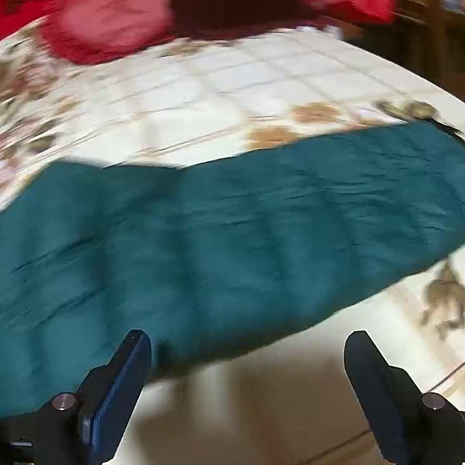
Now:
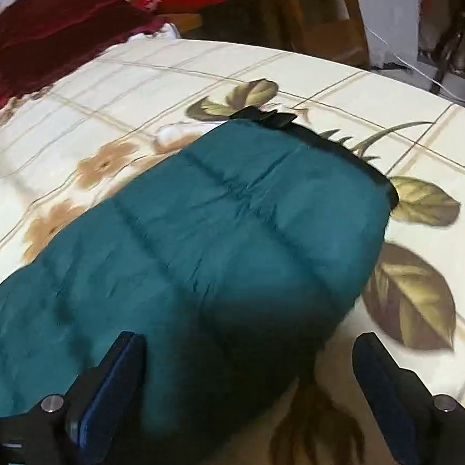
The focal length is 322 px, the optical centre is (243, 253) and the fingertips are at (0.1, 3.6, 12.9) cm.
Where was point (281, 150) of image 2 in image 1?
[451, 146]
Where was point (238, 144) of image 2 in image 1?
[429, 137]
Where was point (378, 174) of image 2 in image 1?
out of view
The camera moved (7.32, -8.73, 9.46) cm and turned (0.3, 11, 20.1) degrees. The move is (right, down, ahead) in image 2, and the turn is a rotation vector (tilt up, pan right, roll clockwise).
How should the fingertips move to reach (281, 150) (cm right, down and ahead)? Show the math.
Same point in image 1: (451, 146)
Lens distortion: too large to triangulate
Estimated depth ≈ 15.8 cm
Right of the camera ≈ 2.0 cm
Down from the camera ≈ -5.2 cm
From the fingertips = (right, down, depth) − fingertips = (2.0, -5.2, 15.8) − (0.1, 3.6, 12.9) = (1.9, -8.8, 2.9) cm
Is that point where the fingertips would close? no
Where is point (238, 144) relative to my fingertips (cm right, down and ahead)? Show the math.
Same point in image 1: (429, 137)
Lens distortion: too large to triangulate
Estimated depth ≈ 17.0 cm
Right of the camera ≈ -0.3 cm
Down from the camera ≈ -6.0 cm
From the fingertips = (right, down, depth) − fingertips = (-0.3, -6.0, 17.0) − (0.1, 3.6, 12.9) = (-0.4, -9.6, 4.1) cm
Is that point where the fingertips would close? no
